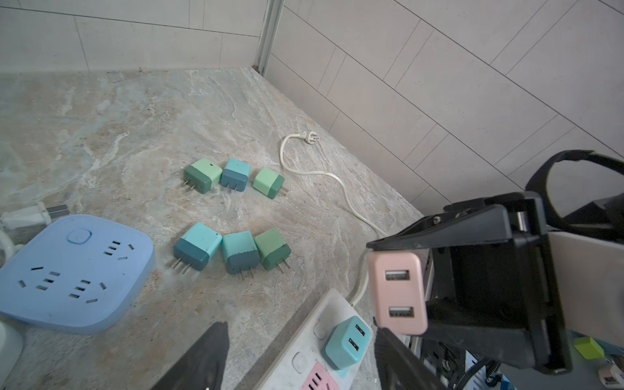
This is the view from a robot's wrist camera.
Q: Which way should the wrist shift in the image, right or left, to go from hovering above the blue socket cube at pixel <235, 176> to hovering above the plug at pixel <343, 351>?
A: right
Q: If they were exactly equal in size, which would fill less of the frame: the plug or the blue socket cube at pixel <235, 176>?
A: the blue socket cube
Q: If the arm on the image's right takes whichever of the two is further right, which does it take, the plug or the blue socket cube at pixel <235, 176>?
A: the plug
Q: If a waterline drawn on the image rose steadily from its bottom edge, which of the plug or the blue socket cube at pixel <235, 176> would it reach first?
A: the plug
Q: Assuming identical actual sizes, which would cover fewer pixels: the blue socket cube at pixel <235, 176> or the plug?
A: the blue socket cube
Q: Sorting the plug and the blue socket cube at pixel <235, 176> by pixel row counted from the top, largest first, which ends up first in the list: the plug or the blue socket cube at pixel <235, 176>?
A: the plug
